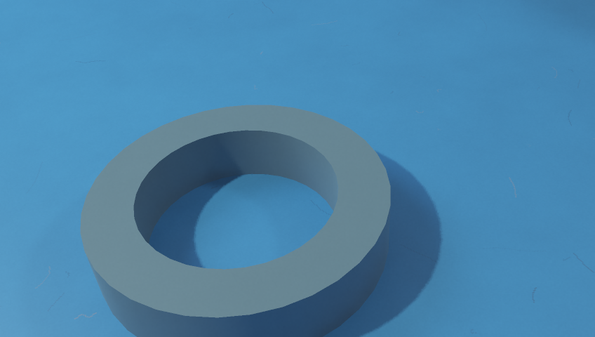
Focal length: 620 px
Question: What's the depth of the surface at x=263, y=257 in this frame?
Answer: 9.3 inches

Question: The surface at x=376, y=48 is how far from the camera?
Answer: 13.9 inches

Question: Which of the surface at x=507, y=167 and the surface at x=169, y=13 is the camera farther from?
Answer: the surface at x=169, y=13

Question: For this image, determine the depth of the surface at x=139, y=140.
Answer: 10.2 inches

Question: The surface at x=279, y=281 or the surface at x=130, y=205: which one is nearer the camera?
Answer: the surface at x=279, y=281

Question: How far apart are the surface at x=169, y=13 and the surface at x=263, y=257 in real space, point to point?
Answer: 9.0 inches

